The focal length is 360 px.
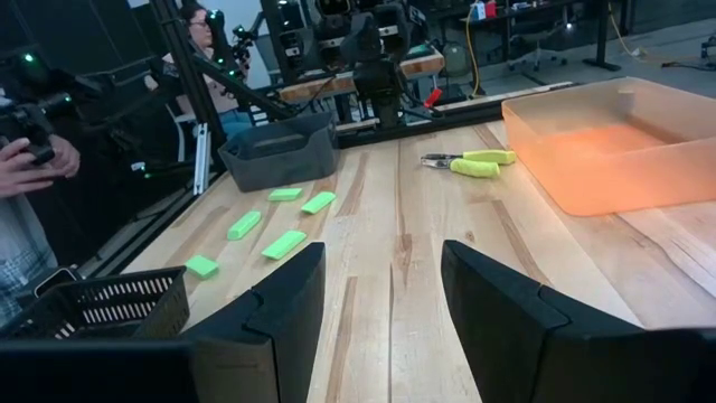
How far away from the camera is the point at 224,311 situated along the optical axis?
0.07m

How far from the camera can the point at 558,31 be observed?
4.31 metres

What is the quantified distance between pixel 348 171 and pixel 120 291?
1.216 feet

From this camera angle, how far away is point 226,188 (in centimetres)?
68.3

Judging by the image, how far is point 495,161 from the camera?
0.52m

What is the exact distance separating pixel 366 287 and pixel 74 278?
13.21 inches

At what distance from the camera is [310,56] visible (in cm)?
51.1

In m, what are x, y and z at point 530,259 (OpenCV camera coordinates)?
(0.158, 0.052, 0.332)

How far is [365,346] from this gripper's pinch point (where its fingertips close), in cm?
20.1

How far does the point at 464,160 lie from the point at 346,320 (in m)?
0.30

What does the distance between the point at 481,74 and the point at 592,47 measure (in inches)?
51.31

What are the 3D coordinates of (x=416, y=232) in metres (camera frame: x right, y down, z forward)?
(0.067, 0.034, 0.415)

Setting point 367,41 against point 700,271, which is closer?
point 700,271

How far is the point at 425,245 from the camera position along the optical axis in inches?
15.22

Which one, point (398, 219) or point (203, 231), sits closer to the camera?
point (398, 219)

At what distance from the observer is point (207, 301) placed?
1.259 feet

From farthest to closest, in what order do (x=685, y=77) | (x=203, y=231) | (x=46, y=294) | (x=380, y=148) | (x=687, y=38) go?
(x=687, y=38), (x=685, y=77), (x=380, y=148), (x=203, y=231), (x=46, y=294)

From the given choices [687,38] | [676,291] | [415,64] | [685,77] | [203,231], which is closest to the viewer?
[676,291]

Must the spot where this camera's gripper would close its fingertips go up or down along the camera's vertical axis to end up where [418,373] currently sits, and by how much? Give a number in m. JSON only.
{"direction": "down", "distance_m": 0.101}

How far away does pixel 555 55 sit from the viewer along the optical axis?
4408 millimetres

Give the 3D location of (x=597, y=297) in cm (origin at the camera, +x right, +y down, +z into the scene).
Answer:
(18.4, 7.2, 27.7)

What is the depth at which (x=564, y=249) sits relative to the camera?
1.097 feet

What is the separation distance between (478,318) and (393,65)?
0.62 meters

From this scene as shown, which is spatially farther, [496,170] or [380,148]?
[380,148]

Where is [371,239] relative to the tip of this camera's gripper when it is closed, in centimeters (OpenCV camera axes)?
(0.6, 2.3, 31.4)

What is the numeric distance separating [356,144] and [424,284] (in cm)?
45.2

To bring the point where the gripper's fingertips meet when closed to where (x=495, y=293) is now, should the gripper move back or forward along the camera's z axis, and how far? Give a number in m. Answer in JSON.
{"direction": "back", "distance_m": 0.030}
